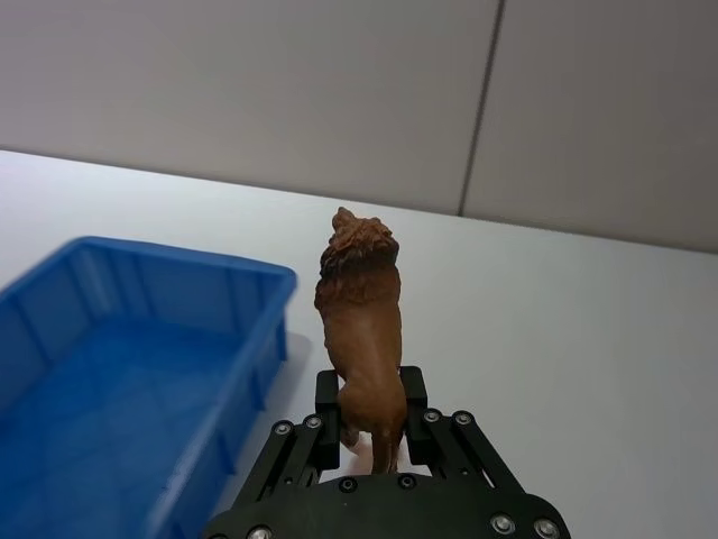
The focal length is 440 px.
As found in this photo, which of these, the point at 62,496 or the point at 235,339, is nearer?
the point at 62,496

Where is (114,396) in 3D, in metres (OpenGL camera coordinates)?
(-0.166, -0.087, -0.301)

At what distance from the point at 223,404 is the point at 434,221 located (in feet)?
1.112

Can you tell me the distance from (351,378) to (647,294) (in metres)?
0.379

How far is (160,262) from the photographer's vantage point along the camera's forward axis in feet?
1.055

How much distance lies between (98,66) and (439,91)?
40.2 cm

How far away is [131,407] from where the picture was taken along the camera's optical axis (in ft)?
0.970

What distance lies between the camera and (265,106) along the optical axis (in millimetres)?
506

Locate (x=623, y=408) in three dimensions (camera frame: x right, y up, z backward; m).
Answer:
(0.191, -0.100, -0.316)

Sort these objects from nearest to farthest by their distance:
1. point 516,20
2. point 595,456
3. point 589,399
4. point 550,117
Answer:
point 595,456 < point 589,399 < point 516,20 < point 550,117

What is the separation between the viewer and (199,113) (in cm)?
52.8

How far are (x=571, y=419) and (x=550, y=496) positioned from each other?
0.065 meters

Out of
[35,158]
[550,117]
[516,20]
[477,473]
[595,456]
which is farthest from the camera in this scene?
[35,158]

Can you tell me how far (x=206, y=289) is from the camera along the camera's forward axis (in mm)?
328

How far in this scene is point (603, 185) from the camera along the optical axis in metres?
0.475

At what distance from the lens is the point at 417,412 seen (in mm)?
151

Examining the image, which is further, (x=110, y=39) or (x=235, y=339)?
(x=110, y=39)

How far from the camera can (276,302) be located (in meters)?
0.286

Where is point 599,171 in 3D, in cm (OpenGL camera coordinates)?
(25.7, 10.5, -46.6)

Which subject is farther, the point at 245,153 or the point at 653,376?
the point at 245,153

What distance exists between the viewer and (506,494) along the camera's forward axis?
4.13 inches

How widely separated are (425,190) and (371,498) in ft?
1.483

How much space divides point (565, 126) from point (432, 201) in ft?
0.532
